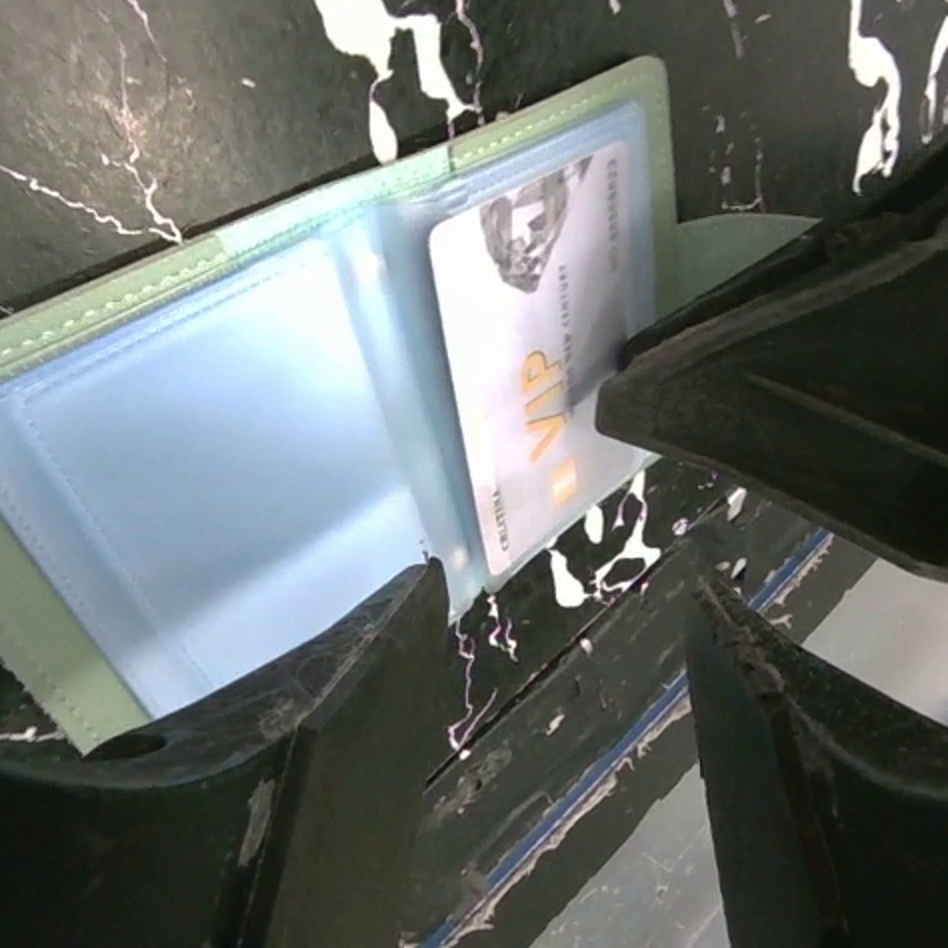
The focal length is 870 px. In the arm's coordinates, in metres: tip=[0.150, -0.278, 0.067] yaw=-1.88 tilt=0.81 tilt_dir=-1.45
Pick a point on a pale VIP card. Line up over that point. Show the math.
Pale VIP card: at (527, 253)
Going straight down, the gripper lands at: (413, 480)
Error right in the image ≈ 0.030 m
Error up in the image ≈ 0.041 m
Image right, in the arm's axes = (cos(yaw), sin(yaw)) = (cos(-1.88), sin(-1.88)) = (-0.304, -0.953)
Image up, in the arm's axes = (-sin(yaw), cos(yaw)) = (0.953, -0.304)
Move = error right × image right + error up × image up = 0.030 × (-0.304, -0.953) + 0.041 × (0.953, -0.304) = (0.030, -0.041) m
New position = tip + move = (0.150, -0.278) + (0.030, -0.041) = (0.180, -0.319) m
Distance to move = √(0.030² + (-0.041)²) = 0.051 m
Already lined up (within 0.02 m)? 0.051 ≥ 0.02, so no
